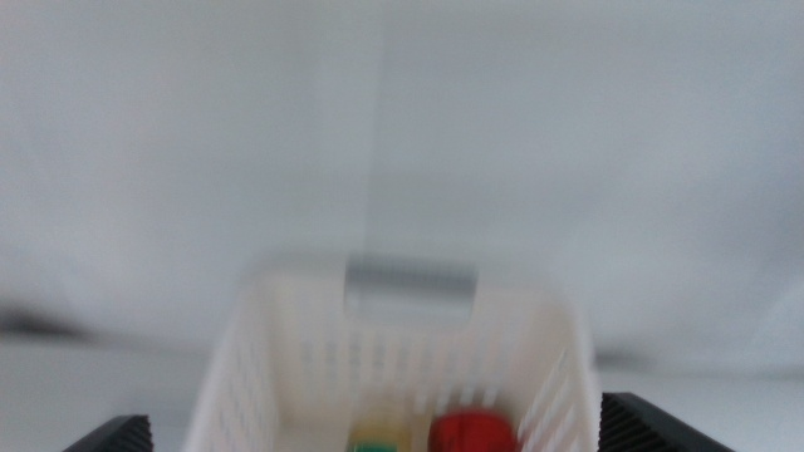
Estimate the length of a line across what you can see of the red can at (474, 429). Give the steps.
True size ≈ 5.7 cm
Endpoints: (430, 429), (513, 429)
Apparent size = 513 - 430 = 83 px
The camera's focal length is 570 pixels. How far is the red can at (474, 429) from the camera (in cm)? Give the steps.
Distance = focal length × true size / apparent size = 570 × 5.7 / 83 = 39.1 cm
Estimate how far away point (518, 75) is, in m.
0.246
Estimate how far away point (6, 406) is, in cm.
40.2
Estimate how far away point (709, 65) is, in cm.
24.1
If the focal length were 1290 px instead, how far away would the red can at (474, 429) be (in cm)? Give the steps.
Distance = focal length × true size / apparent size = 1290 × 5.7 / 83 = 88.6 cm
